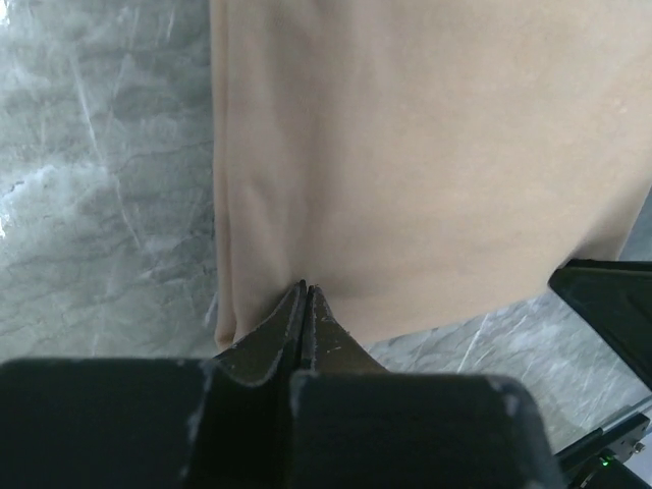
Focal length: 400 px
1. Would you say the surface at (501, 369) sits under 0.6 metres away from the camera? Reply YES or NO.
YES
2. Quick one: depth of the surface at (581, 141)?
18.8 centimetres
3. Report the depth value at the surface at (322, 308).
11.7 centimetres
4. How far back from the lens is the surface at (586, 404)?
36.2 centimetres
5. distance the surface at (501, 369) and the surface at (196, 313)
20.8 centimetres
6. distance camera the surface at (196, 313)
14.2 centimetres
